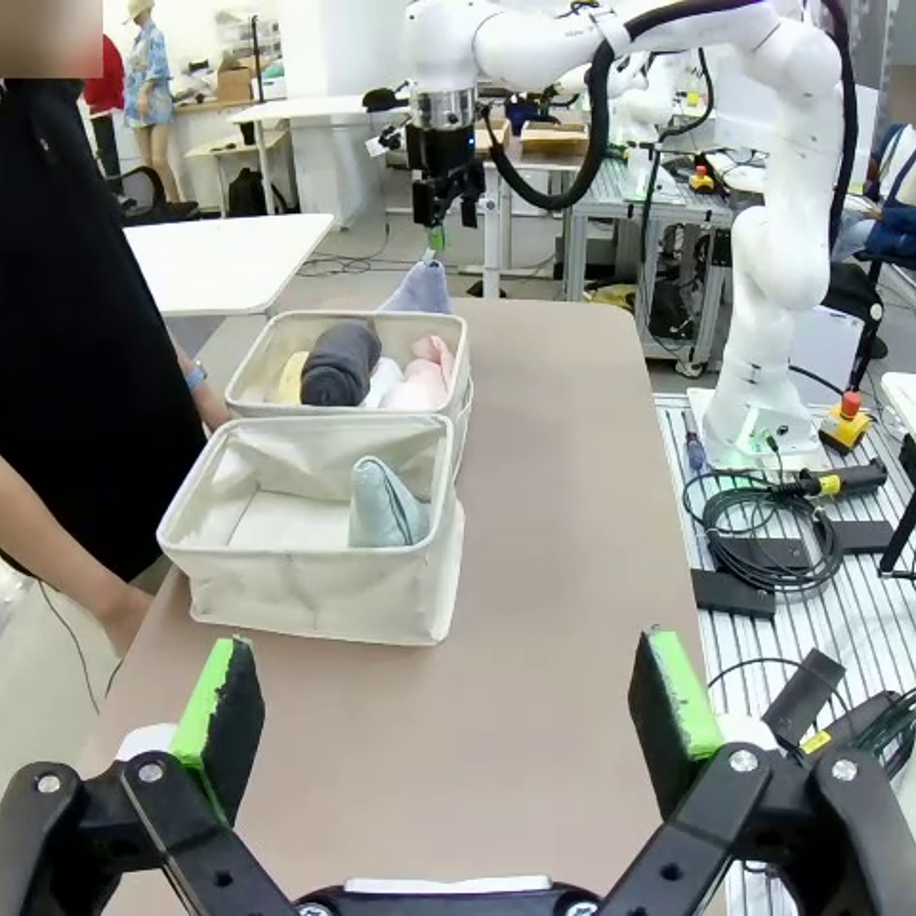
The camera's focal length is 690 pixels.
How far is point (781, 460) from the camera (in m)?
1.07
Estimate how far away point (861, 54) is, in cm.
344.0
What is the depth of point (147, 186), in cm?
394.8
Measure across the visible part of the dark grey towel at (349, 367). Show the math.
Actual span ≈ 8.2 cm
Endpoints: (309, 355), (371, 375)
Span in the image = √((371 − 309)² + (375 − 355)²) = 65 px
